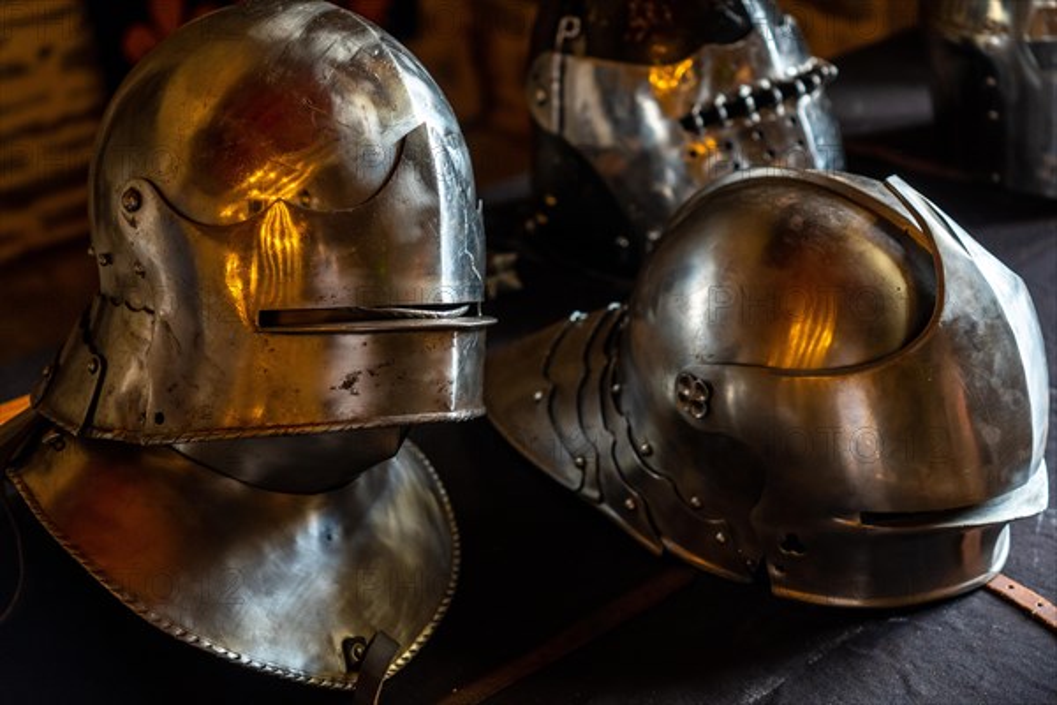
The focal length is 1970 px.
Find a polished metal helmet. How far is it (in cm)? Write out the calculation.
Location: (798, 392)
Edge pixels: (487, 371), (1047, 413)
Span in pixels = √((1047 - 487)² + (413 - 371)²) = 562 px
Real span ≈ 37.0 cm
Depth = focal length · real span / span in pixels = 1970 · 37.0 / 562 = 129.7 cm
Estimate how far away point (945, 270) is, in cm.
126.2
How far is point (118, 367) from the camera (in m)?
1.203
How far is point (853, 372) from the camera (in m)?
1.259
